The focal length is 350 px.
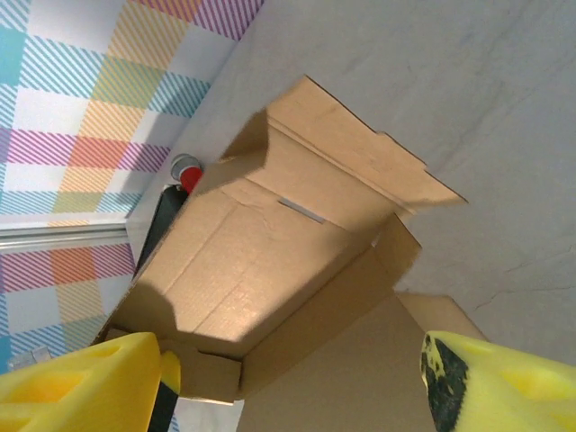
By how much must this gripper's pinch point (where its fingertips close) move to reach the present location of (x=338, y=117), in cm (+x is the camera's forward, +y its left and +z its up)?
(8.5, -2.6, 8.5)

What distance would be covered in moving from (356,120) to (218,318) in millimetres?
204

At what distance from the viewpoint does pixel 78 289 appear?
80.5cm

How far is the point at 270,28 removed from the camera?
0.481m

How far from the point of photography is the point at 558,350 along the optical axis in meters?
0.268

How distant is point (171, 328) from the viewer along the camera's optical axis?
297 mm

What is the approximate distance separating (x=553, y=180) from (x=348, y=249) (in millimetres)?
164

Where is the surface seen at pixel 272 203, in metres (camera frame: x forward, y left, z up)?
(0.231, 0.008, 0.009)

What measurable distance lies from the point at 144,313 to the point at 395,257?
196 millimetres

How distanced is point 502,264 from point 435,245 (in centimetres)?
5.8

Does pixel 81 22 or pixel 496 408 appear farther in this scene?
pixel 81 22

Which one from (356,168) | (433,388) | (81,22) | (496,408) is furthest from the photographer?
(81,22)

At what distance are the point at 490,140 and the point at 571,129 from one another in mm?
54

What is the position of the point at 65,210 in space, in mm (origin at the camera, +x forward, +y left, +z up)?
(768, 479, 16)

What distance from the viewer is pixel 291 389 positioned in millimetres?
290

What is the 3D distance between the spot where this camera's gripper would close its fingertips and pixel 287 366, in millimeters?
229

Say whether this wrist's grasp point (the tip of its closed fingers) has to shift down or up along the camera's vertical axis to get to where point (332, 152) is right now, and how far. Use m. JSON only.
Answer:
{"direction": "up", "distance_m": 0.072}

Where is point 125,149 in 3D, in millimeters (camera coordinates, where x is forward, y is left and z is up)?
(664, 299, 127)

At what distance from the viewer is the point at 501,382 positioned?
6.5cm

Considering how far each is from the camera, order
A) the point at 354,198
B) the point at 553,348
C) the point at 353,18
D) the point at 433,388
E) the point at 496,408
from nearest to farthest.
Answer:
the point at 496,408, the point at 433,388, the point at 354,198, the point at 553,348, the point at 353,18

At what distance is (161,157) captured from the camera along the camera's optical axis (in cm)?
72.3

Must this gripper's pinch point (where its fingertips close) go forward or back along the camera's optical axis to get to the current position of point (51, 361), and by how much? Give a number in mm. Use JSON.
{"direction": "back", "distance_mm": 19}

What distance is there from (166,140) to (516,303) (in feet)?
2.024

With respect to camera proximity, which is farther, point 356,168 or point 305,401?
point 305,401

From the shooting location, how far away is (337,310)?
278mm

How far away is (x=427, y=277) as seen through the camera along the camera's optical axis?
339 millimetres
